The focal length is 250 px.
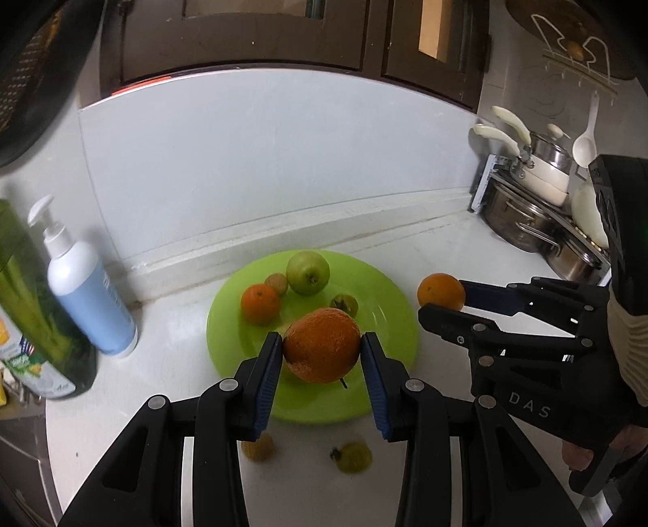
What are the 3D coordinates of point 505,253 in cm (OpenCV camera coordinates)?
(40.2, -4.9, 43.4)

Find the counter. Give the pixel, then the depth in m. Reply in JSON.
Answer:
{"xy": [445, 251], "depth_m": 0.406}

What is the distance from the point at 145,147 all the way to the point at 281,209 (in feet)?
0.633

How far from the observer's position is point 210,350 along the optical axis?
0.214m

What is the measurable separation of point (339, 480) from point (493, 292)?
18.8 cm

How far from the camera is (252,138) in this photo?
0.780 ft

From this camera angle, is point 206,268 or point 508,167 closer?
point 206,268

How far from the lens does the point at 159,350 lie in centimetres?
22.4

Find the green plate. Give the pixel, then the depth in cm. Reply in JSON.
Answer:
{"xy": [388, 324], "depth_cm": 26.5}

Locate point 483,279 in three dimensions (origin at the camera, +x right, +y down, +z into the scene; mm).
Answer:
(275, 7, 359)

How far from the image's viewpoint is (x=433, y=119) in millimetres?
338

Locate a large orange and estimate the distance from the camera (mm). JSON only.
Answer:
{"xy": [321, 345], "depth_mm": 108}

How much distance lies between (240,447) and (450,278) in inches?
8.32

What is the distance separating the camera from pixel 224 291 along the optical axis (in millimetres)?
270

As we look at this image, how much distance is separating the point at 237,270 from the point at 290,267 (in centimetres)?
9.1

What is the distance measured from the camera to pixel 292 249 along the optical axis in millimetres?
352

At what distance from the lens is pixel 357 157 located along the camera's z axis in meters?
0.323

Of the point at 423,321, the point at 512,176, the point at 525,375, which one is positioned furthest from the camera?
the point at 512,176

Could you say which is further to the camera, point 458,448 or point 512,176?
point 512,176

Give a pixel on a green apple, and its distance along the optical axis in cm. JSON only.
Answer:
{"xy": [307, 271], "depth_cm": 27.3}

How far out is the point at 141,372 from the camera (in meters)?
0.201
